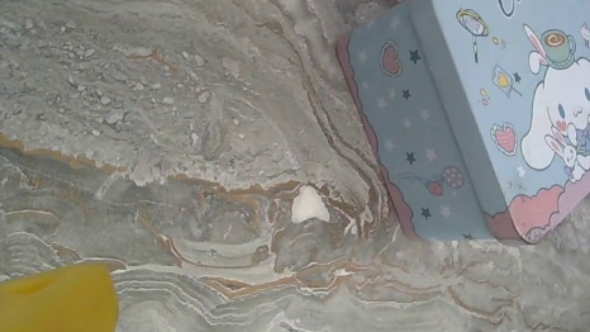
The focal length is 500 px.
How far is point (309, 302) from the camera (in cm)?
23.2
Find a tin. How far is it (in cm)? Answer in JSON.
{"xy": [513, 107], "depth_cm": 23.3}
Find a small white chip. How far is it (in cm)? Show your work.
Location: (309, 204)
Edges: (310, 185), (310, 218)
Size in pixels = 218 - 185 = 33 px
Real size ≈ 1.6 cm
Distance from the camera = focal length · real size / size in pixels = 500 · 1.6 / 33 = 24.2 cm
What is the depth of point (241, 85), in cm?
23.4
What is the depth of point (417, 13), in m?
0.22
